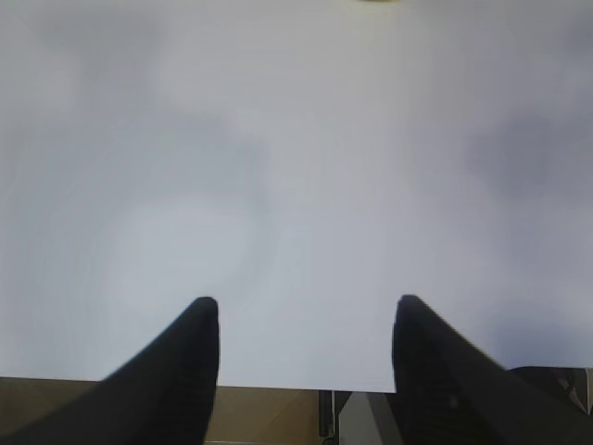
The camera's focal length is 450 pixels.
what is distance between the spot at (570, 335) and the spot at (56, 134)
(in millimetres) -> 439mm
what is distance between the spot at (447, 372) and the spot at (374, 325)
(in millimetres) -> 289mm
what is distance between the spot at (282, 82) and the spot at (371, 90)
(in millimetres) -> 73mm
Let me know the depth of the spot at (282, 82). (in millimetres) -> 373mm
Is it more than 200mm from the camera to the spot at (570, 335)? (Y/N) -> Y
